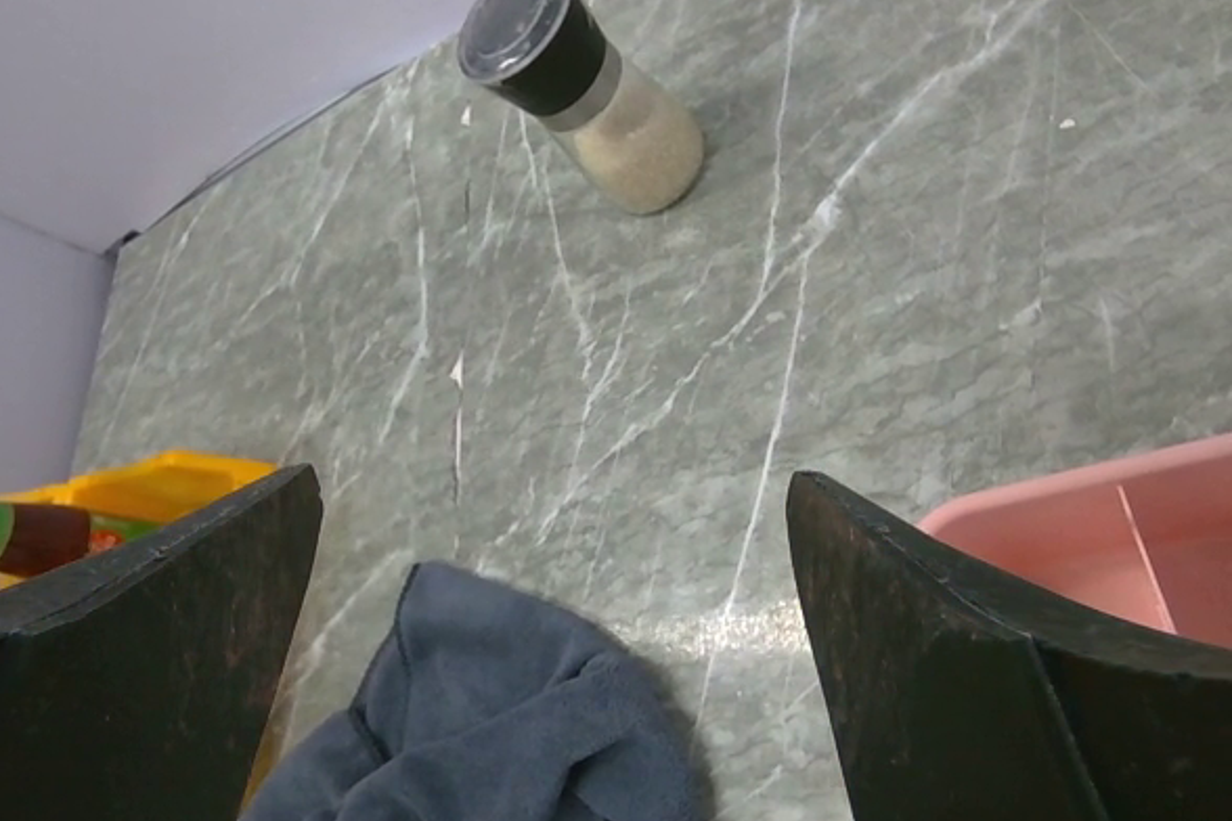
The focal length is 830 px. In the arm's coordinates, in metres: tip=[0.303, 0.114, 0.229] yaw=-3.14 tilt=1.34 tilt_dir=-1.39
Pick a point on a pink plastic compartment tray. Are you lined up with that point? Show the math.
Pink plastic compartment tray: at (1075, 528)
Where the gripper would land if lowered straight down: (914, 621)
Error right in the picture ≈ 0.065 m
Error up in the picture ≈ 0.018 m
Picture right, in the arm's axes = (cos(yaw), sin(yaw)) = (cos(-3.14), sin(-3.14)) = (-1.000, -0.002)
Picture up, in the arm's axes = (-sin(yaw), cos(yaw)) = (0.002, -1.000)
Move = error right · picture right + error up · picture up = 0.065 · (-1.000, -0.002) + 0.018 · (0.002, -1.000) = (-0.065, -0.018) m
Target = tip + move = (0.303, 0.114) + (-0.065, -0.018) = (0.238, 0.096) m
Distance to move = √((-0.065)² + (-0.018)²) = 0.067 m
Lined up (within 0.02 m)? 0.067 ≥ 0.02, so no
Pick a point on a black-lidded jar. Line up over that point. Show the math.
Black-lidded jar: at (535, 47)
Where the gripper would land if lowered straight down: (914, 621)
Error right in the picture ≈ -0.081 m
Error up in the picture ≈ 0.225 m
Picture right, in the arm's axes = (cos(yaw), sin(yaw)) = (cos(-3.14), sin(-3.14)) = (-1.000, -0.002)
Picture up, in the arm's axes = (-sin(yaw), cos(yaw)) = (0.002, -1.000)
Move = error right · picture right + error up · picture up = -0.081 · (-1.000, -0.002) + 0.225 · (0.002, -1.000) = (0.081, -0.225) m
Target = tip + move = (0.303, 0.114) + (0.081, -0.225) = (0.384, -0.111) m
Distance to move = √(0.081² + (-0.225)²) = 0.239 m
Already lined up (within 0.02 m)? 0.239 ≥ 0.02, so no
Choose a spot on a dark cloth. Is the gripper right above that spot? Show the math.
Dark cloth: at (503, 757)
Where the gripper would land if lowered straight down: (914, 621)
Error right in the picture ≈ -0.172 m
Error up in the picture ≈ -0.049 m
Picture right, in the arm's axes = (cos(yaw), sin(yaw)) = (cos(-3.14), sin(-3.14)) = (-1.000, -0.002)
Picture up, in the arm's axes = (-sin(yaw), cos(yaw)) = (0.002, -1.000)
Move = error right · picture right + error up · picture up = -0.172 · (-1.000, -0.002) + (-0.049) · (0.002, -1.000) = (0.172, 0.049) m
Target = tip + move = (0.303, 0.114) + (0.172, 0.049) = (0.475, 0.163) m
Distance to move = √(0.172² + 0.049²) = 0.179 m
Lined up (within 0.02 m)? 0.179 ≥ 0.02, so no
